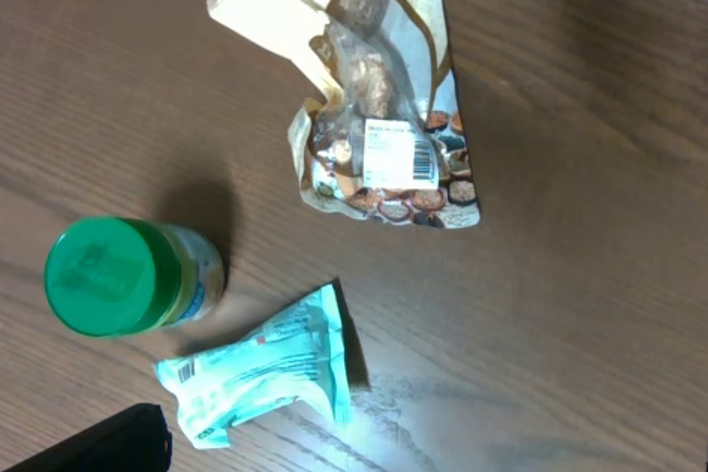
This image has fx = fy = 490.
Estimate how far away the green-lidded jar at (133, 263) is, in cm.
26.2
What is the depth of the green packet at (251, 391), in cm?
29.7
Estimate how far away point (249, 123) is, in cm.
33.8
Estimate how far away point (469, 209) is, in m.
0.313
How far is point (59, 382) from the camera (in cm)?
34.8
